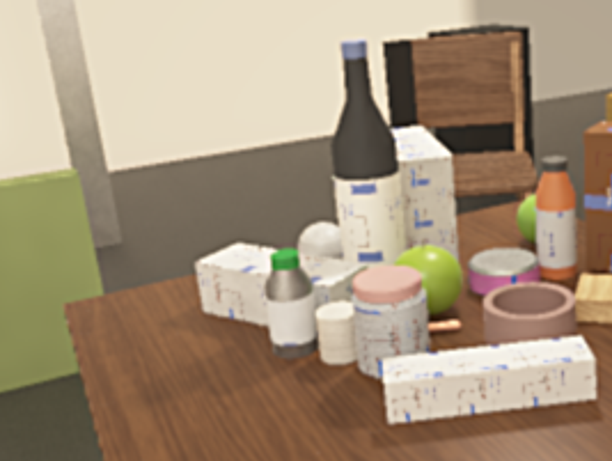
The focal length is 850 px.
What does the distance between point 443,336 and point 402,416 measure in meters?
0.174

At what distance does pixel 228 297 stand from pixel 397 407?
0.330 m

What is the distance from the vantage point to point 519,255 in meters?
0.995

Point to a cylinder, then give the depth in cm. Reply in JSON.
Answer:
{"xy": [338, 333], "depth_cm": 85.4}

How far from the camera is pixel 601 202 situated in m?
0.978

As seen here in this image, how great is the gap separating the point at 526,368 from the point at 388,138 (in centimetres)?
34.0

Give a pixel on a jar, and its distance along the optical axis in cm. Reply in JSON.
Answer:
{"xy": [388, 317], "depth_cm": 79.1}

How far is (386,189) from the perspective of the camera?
964mm

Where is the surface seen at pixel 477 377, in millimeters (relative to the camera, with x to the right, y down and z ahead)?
(149, 128, 725)

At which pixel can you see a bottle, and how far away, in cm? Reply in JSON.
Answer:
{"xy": [289, 306], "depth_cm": 87.6}

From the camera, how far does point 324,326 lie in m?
0.858

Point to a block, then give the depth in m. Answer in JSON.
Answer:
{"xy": [599, 299], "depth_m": 0.868}

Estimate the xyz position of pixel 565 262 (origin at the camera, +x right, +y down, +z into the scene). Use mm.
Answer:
(312, 39, 992)

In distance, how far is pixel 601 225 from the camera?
3.237 ft

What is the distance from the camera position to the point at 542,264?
1008mm

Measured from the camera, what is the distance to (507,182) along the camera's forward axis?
94.86 inches

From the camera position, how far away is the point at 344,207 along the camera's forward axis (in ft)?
3.215
